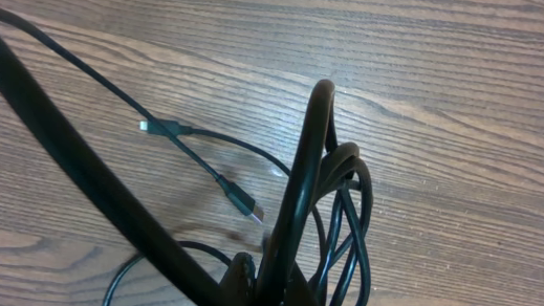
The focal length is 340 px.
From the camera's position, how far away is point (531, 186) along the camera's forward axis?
309 millimetres

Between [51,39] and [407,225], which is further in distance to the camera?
[407,225]

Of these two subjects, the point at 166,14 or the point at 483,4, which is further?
the point at 483,4

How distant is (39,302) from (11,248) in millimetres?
44

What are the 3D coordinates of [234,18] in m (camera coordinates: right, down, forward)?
(-0.031, -0.110, 0.277)

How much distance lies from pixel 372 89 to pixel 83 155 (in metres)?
0.269

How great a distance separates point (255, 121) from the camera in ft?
0.905

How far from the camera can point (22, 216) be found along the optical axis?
249 millimetres

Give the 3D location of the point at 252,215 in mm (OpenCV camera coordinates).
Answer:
(-16, 50, 272)

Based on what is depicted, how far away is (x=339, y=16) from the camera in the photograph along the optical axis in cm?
28.9

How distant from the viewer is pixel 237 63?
27.6cm

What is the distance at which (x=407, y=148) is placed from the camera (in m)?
0.294

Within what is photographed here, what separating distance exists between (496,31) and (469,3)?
37 millimetres

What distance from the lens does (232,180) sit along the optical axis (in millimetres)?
271

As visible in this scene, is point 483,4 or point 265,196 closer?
point 265,196

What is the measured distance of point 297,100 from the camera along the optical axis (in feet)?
0.923

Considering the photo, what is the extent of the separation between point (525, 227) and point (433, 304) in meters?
0.112

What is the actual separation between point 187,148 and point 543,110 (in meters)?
0.325

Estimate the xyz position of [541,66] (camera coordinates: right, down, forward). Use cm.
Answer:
(25.2, -8.1, 31.6)

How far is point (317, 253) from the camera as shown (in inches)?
10.97

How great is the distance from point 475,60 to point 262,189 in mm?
225
